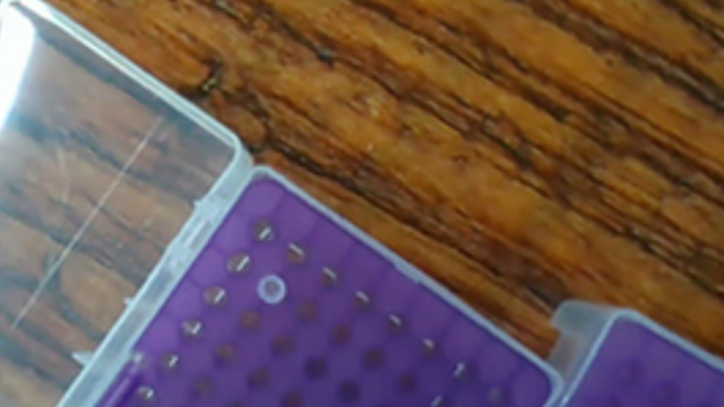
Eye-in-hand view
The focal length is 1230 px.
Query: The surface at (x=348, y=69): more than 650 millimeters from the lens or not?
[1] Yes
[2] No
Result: 2
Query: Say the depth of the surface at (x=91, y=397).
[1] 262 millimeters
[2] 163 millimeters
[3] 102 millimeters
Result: 1
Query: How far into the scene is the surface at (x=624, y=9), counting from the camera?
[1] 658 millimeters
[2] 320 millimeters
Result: 2
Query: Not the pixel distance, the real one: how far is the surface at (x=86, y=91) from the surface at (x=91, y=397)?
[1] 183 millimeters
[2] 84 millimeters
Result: 2
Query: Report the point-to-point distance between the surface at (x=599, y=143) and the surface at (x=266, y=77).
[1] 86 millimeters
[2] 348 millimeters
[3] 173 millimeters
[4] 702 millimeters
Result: 1
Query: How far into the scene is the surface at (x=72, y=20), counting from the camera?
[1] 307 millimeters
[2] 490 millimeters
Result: 1
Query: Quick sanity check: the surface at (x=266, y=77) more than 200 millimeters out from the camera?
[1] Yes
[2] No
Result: 1
